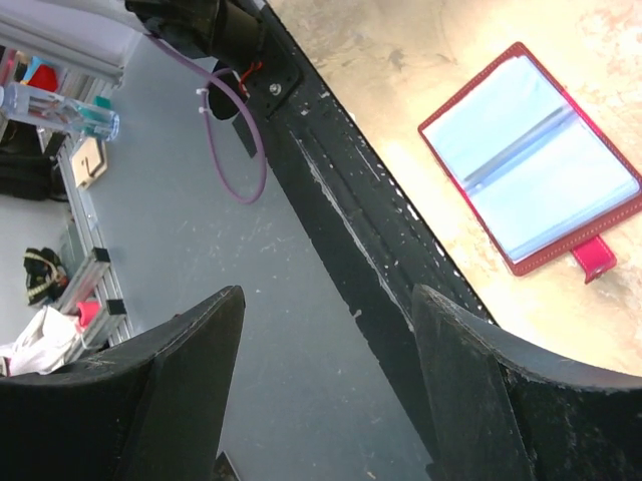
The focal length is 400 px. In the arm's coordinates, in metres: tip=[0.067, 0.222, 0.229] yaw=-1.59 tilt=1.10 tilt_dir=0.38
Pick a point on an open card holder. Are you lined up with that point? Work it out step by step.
Open card holder: at (532, 176)
Going straight down, the gripper lands at: (488, 287)
Error right in the image ≈ 0.038 m
Error up in the image ≈ 0.084 m
Image right, in the arm's axes = (cos(yaw), sin(yaw)) = (cos(-1.59), sin(-1.59)) = (-0.019, -1.000)
Image up, in the arm's axes = (-sin(yaw), cos(yaw)) = (1.000, -0.019)
Move = error right × image right + error up × image up = 0.038 × (-0.019, -1.000) + 0.084 × (1.000, -0.019) = (0.083, -0.040) m
Target = tip + move = (0.067, 0.222) + (0.083, -0.040) = (0.150, 0.182) m
Distance to move = √(0.083² + (-0.040)²) = 0.092 m
Lined up (within 0.02 m)? 0.092 ≥ 0.02, so no
